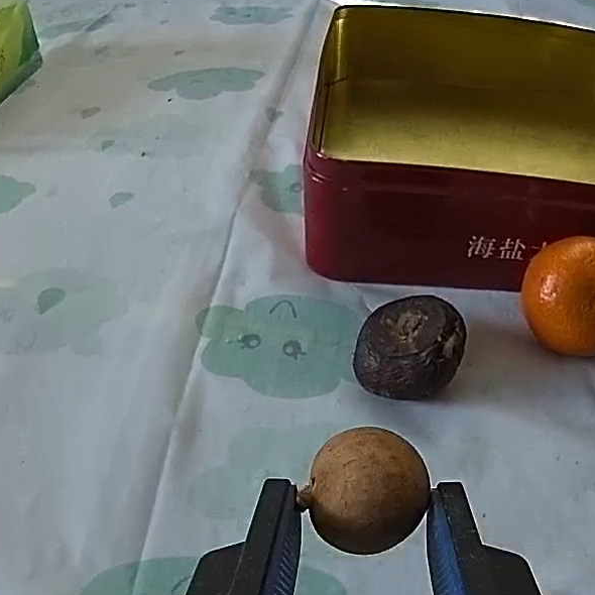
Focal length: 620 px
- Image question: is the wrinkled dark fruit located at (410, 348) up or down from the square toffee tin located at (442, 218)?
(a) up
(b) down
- b
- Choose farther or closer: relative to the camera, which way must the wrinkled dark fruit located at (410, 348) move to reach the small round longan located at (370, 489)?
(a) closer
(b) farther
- a
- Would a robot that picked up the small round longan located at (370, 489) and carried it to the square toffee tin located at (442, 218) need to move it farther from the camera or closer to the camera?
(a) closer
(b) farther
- b
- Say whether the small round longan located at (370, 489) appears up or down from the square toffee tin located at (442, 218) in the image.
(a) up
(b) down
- b
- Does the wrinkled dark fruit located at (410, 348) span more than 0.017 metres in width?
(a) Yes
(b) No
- a
